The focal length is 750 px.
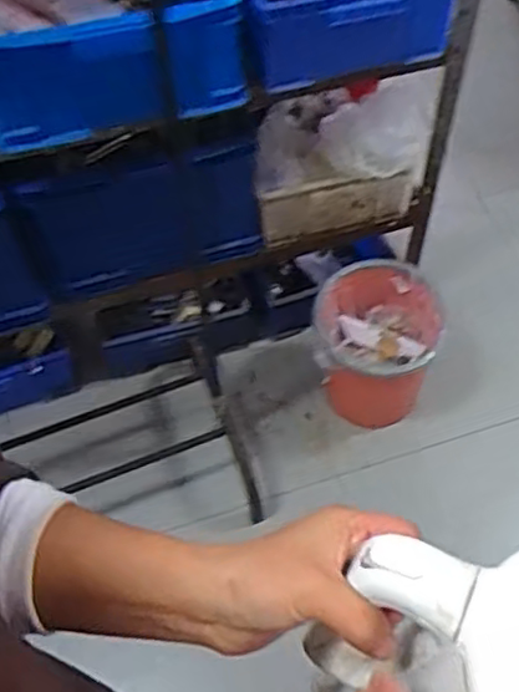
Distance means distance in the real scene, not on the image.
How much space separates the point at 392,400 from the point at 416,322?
7.16 inches

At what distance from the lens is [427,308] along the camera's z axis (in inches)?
51.26

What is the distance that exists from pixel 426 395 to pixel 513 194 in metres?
0.58

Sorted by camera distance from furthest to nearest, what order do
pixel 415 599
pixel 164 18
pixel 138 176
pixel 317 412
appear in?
pixel 317 412
pixel 138 176
pixel 164 18
pixel 415 599

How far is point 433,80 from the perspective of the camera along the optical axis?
3.838 feet

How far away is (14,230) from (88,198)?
0.401 feet

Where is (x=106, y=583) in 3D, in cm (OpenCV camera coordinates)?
(-7.1, 11.2, 36.7)

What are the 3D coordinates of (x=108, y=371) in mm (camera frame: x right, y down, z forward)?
(-303, 50, 1571)

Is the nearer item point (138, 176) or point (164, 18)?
point (164, 18)

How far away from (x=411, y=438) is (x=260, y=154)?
2.074 feet

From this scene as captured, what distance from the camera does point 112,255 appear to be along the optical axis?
1.25 meters

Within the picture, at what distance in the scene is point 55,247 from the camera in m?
1.20

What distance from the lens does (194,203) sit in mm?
1204

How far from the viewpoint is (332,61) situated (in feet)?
3.36

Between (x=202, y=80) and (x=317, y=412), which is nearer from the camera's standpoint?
(x=202, y=80)

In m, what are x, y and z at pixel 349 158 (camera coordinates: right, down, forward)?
(0.153, -0.319, 1.252)

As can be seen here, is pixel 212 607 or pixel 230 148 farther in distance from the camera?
pixel 230 148

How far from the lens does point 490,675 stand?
310 mm

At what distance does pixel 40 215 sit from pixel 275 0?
46.7 cm

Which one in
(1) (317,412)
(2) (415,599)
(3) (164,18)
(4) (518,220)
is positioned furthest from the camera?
(4) (518,220)

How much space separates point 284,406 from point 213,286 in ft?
0.91

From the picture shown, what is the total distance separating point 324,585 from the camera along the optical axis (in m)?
0.34

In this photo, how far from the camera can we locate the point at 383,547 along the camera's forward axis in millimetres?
336
